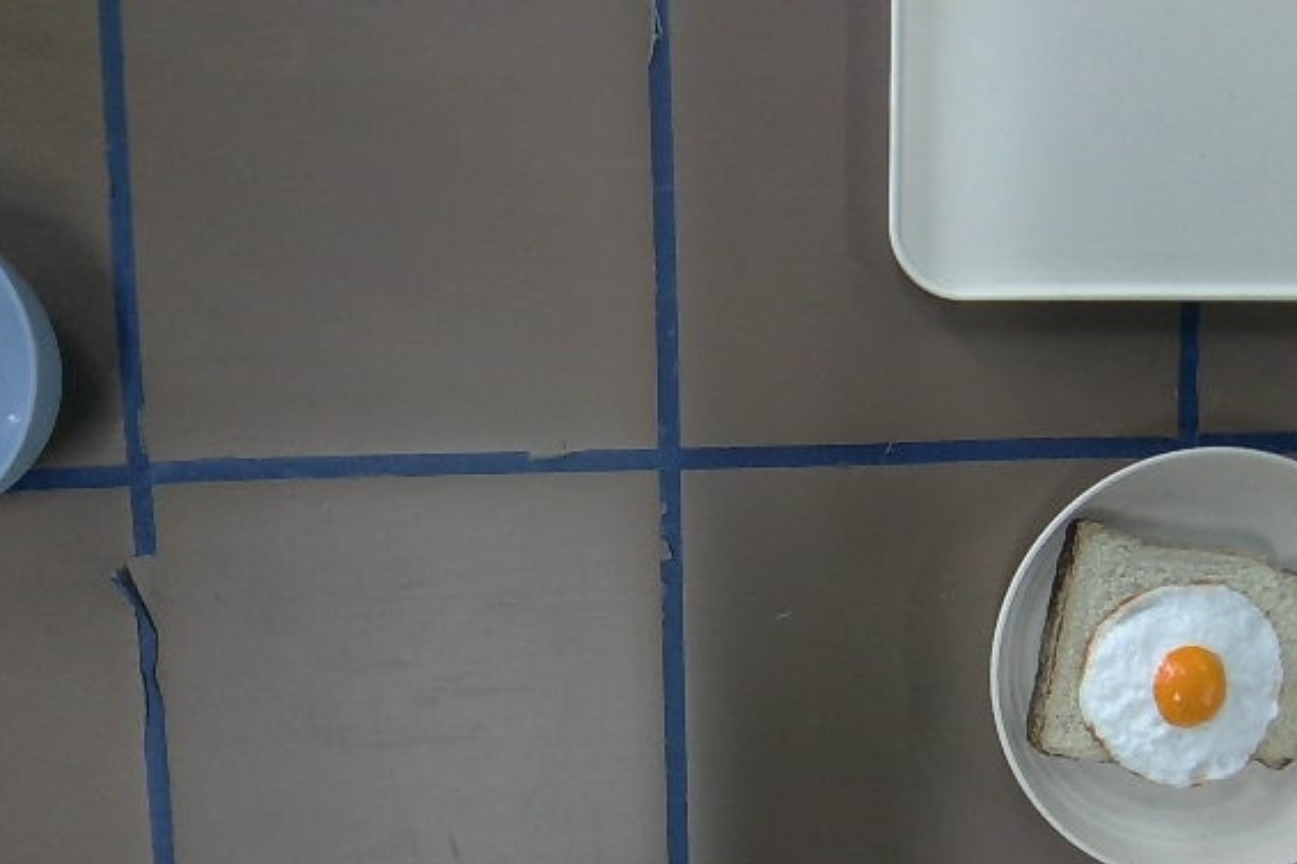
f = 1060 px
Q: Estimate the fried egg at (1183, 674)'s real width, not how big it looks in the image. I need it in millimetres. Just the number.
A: 93
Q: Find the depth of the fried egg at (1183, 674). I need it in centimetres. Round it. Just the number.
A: 47
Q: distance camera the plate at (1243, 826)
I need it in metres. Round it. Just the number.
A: 0.50
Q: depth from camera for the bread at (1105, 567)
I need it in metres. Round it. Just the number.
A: 0.47
